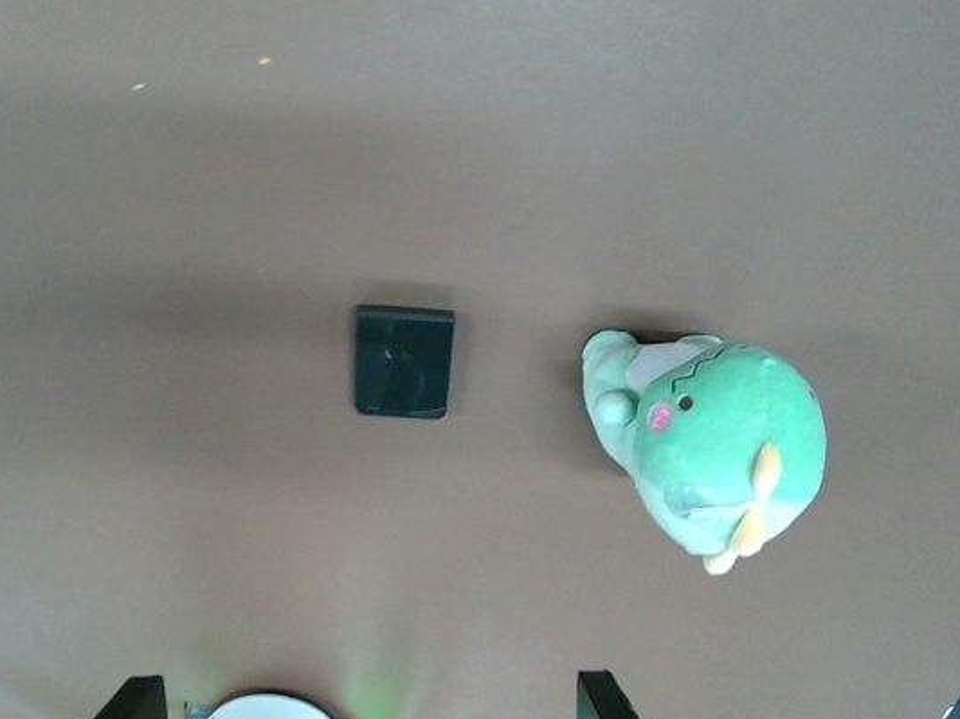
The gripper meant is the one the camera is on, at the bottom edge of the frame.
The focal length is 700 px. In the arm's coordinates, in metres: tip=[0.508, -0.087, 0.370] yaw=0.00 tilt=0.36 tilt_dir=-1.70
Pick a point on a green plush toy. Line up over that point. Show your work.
Green plush toy: at (712, 420)
Where the gripper would land: (421, 272)
Offset right in the image ≈ 0.158 m
Offset up in the image ≈ -0.037 m
Image right, in the arm's axes = (cos(yaw), sin(yaw)) = (cos(0.00), sin(0.00)) = (1.000, 0.000)
Image up, in the arm's axes = (-sin(yaw), cos(yaw)) = (0.000, 1.000)
Move = offset right × image right + offset up × image up = 0.158 × (1.000, 0.000) + (-0.037) × (0.000, 1.000) = (0.158, -0.037) m
New position = tip + move = (0.508, -0.087) + (0.158, -0.037) = (0.666, -0.124) m
Distance to move = √(0.158² + (-0.037)²) = 0.162 m
Lined up before the move (within 0.02 m)? 0.162 ≥ 0.02, so no
